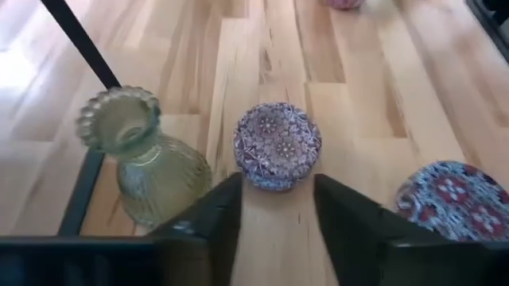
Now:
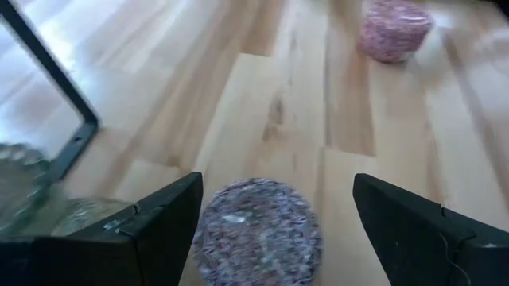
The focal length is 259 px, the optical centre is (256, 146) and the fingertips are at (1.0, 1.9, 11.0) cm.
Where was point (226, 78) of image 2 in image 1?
[217, 40]
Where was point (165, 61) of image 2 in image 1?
[160, 33]
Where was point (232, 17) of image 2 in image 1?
out of view
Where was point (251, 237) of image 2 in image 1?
[273, 138]
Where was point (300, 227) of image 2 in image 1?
[304, 127]
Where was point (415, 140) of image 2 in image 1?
[373, 66]
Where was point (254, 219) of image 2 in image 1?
[272, 128]
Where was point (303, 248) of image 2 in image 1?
[309, 138]
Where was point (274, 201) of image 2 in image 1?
[283, 114]
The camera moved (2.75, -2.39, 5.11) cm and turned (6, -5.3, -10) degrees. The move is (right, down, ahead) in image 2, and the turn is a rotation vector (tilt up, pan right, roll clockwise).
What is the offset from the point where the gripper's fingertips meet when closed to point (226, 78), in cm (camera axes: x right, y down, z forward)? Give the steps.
Match in image 1: (217, 40)
Lens distortion: small
Corrected for the turn = (217, 40) rotated by (-6, 5.3, 10) degrees = (258, 68)
Shift in x = 258 - 226 = 32 px
Pixels from centre = 258 - 256 = 2 px
Depth = (focal length · move right - pixels from centre · move ahead) / shift = (259 · 2.75 - 2 · 5.11) / 32 = (712.25 - 10.22) / 32 = 702.03 / 32 = 21.9 cm
Right of the camera = (x - centre x) · depth / focal length = (226 - 256) · 21.9 / 259 = -2.5 cm
Down from the camera = (y - centre y) · depth / focal length = (78 - 146) · 21.9 / 259 = -5.7 cm
Offset = (right, down, depth) - fingertips = (-2.5, -5.7, 21.9) - (1.0, 1.9, 11.0) = (-3.5, -7.6, 10.9) cm
Between the fingers? no
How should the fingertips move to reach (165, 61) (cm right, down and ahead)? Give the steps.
Match in image 1: (160, 33)
Lens distortion: small
Corrected for the turn = (160, 33) rotated by (-6, 5.3, 10) degrees = (207, 55)
Shift in x = 207 - 165 = 42 px
Pixels from centre = 207 - 256 = -49 px
Depth = (focal length · move right - pixels from centre · move ahead) / shift = (259 · 2.75 - (-49) · 5.11) / 42 = (712.25 - (-250.39)) / 42 = 962.64 / 42 = 22.9 cm
Right of the camera = (x - centre x) · depth / focal length = (165 - 256) · 22.9 / 259 = -8.0 cm
Down from the camera = (y - centre y) · depth / focal length = (61 - 146) · 22.9 / 259 = -7.5 cm
Offset = (right, down, depth) - fingertips = (-8.0, -7.5, 22.9) - (1.0, 1.9, 11.0) = (-9.0, -9.4, 11.9) cm
Between the fingers? no
